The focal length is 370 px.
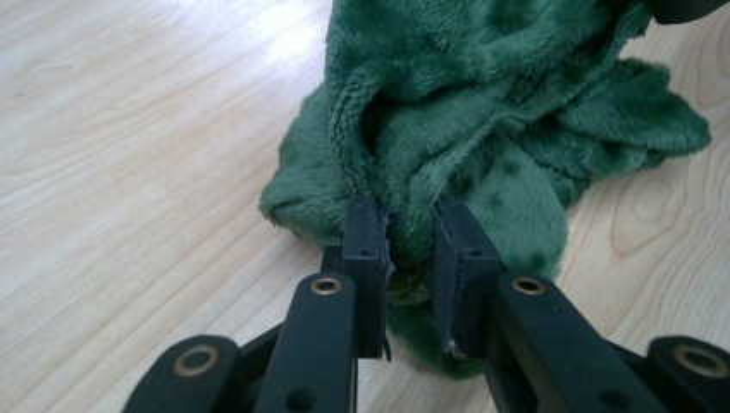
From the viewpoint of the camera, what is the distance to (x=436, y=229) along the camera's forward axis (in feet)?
0.289

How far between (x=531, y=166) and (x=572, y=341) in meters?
0.061

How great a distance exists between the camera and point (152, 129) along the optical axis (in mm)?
186

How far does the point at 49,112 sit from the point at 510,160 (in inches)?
9.06

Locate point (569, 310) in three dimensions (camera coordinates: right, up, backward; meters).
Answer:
(0.035, -0.018, -0.062)

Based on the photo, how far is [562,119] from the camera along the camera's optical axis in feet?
0.402

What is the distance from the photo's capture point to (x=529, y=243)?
9.5 cm

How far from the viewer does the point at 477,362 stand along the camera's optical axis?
95 millimetres

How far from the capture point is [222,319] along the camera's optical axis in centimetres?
13.8

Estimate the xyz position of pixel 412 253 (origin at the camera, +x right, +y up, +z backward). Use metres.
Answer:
(0.012, -0.012, -0.093)

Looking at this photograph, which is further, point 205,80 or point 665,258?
point 205,80

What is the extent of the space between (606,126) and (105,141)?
22.0cm

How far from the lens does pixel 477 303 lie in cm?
7.5

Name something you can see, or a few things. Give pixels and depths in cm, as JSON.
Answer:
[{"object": "green plush cloth", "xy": [481, 104], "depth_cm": 10.1}]

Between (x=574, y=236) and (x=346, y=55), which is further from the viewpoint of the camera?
(x=574, y=236)

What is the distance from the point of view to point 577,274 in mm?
138

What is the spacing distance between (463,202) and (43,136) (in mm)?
211

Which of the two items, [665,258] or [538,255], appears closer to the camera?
[538,255]
